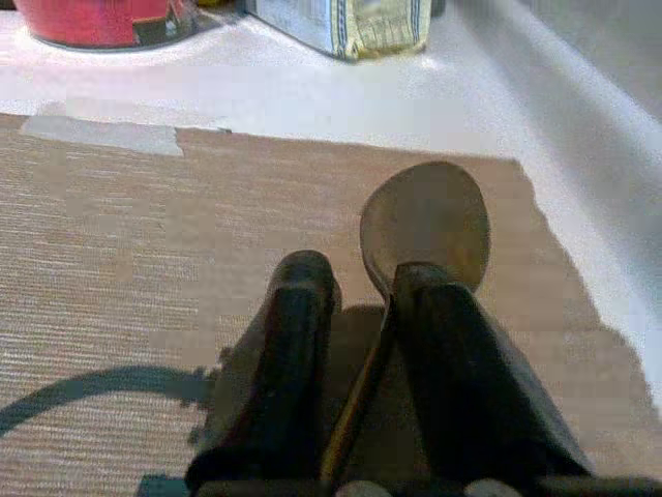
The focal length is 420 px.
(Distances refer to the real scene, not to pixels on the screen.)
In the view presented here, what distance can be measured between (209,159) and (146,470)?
0.377 feet

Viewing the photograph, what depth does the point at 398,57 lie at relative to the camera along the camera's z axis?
274mm

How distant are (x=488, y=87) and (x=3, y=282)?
24.3cm

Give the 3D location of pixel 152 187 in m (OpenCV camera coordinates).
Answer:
(-0.064, -0.020, 0.151)

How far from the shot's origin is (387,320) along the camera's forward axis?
11.1cm

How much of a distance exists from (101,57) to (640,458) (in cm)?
29.7

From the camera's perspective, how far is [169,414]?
92 millimetres

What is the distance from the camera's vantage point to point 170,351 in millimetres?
103

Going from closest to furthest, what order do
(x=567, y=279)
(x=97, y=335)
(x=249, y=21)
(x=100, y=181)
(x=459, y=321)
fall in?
(x=459, y=321) → (x=97, y=335) → (x=567, y=279) → (x=100, y=181) → (x=249, y=21)

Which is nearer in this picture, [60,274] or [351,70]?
[60,274]

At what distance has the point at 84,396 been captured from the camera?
94 mm

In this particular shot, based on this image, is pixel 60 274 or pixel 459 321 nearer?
pixel 459 321

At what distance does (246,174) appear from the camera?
0.160 metres

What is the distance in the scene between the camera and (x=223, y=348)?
10.4 cm

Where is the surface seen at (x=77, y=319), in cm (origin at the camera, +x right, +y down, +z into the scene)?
(-6.6, 2.0, 10.8)

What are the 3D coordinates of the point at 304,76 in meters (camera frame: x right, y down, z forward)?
(-0.015, -0.098, 0.242)

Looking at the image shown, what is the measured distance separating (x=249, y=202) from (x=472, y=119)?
0.127m

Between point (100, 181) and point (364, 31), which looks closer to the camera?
point (100, 181)

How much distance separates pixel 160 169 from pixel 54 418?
9.6 cm

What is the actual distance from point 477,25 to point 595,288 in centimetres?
24.3

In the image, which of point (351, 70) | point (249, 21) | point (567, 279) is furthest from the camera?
point (249, 21)

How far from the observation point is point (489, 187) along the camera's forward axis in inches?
6.31

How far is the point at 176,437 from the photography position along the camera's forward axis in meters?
0.089
